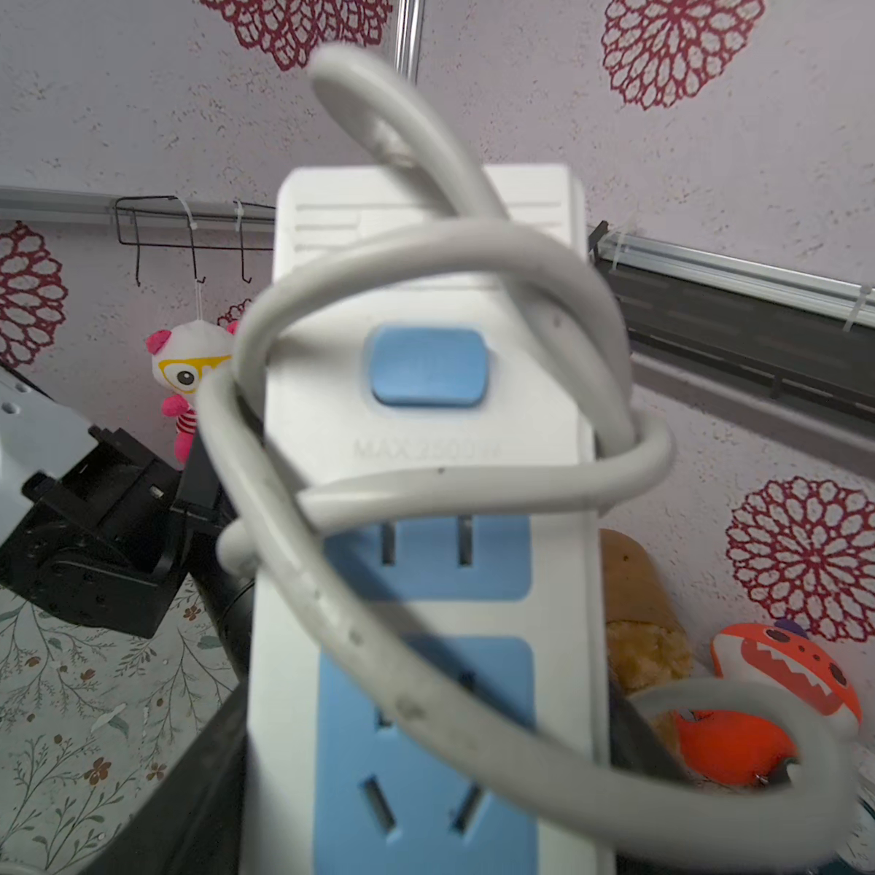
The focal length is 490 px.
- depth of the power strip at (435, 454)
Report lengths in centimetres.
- Approximately 8.0 cm.
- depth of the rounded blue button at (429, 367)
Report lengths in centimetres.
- Approximately 8.1 cm.
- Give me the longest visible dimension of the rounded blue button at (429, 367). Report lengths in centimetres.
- About 2.0 cm, I think.
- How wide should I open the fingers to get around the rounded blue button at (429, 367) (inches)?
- Maybe 0.5 in.
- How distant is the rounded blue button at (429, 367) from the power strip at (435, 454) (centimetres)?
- roughly 1.3 cm
